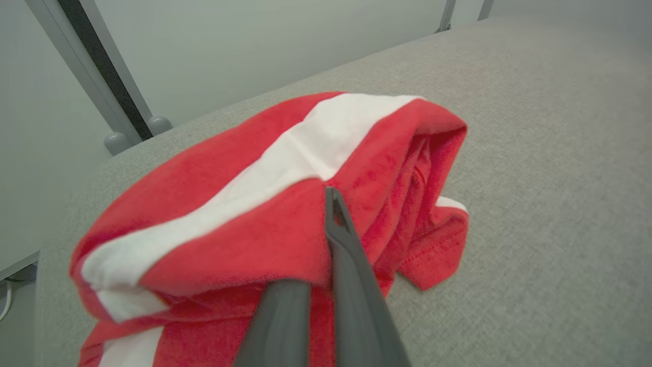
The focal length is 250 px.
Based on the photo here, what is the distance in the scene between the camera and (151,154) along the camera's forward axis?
259 millimetres

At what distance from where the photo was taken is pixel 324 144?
0.12 metres

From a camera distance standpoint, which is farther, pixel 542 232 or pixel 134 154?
pixel 134 154

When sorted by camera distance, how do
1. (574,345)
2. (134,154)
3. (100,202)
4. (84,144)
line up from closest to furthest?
(574,345) → (100,202) → (134,154) → (84,144)

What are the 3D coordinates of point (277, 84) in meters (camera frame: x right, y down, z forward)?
(-0.114, -0.238, 0.612)

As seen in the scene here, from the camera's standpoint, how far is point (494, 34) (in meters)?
0.43

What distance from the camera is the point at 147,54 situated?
1.339 ft

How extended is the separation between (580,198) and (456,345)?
0.15 meters

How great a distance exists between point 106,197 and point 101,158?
319mm

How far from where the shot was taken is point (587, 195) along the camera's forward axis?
0.18 m

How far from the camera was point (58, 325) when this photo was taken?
0.16m

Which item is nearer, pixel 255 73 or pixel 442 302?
pixel 442 302

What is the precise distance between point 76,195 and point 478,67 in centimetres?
49.3

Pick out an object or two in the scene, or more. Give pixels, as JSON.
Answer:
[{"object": "clothing", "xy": [244, 224]}]

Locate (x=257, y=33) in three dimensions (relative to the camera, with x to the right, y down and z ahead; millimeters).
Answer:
(-137, -305, 511)

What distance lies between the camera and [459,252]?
0.14 m

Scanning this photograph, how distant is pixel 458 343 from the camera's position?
12.0cm
